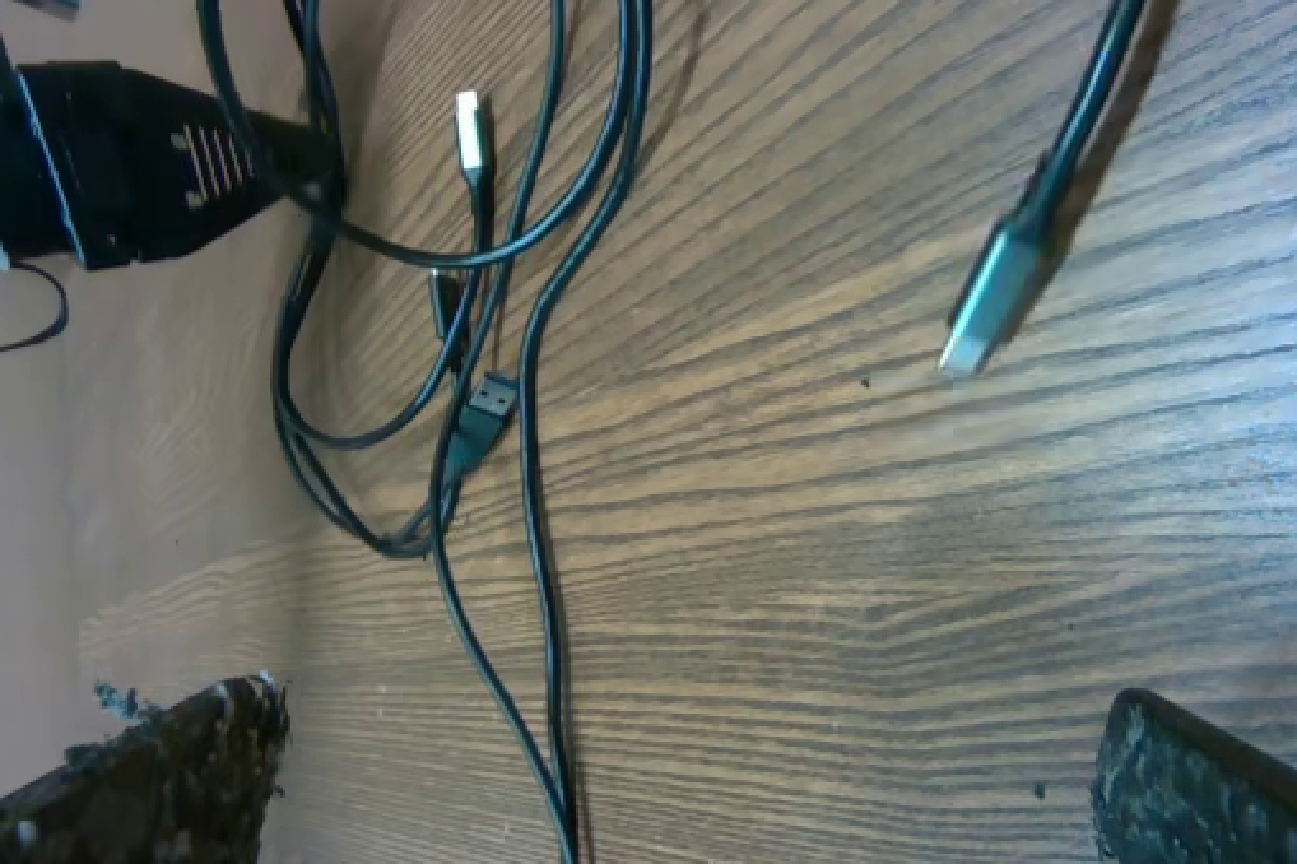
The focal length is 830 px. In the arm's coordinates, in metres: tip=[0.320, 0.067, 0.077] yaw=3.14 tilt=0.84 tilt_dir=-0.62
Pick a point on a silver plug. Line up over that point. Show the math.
Silver plug: pixel (995, 296)
Where the gripper would land: (1013, 610)
Gap right in the picture ≈ -0.001 m
Gap up in the picture ≈ 0.061 m
Picture right, in the arm's axes = (cos(yaw), sin(yaw)) = (cos(3.14), sin(3.14)) = (-1.000, 0.002)
Picture up, in the arm's axes = (-sin(yaw), cos(yaw)) = (-0.002, -1.000)
Move = gap right × picture right + gap up × picture up = -0.001 × (-1.000, 0.002) + 0.061 × (-0.002, -1.000) = (0.001, -0.061) m
Goal = tip + move = (0.320, 0.067) + (0.001, -0.061) = (0.321, 0.006) m
Distance to move = √(0.001² + (-0.061)²) = 0.061 m
Lined up before the move (within 0.02 m)? 0.061 ≥ 0.02, so no
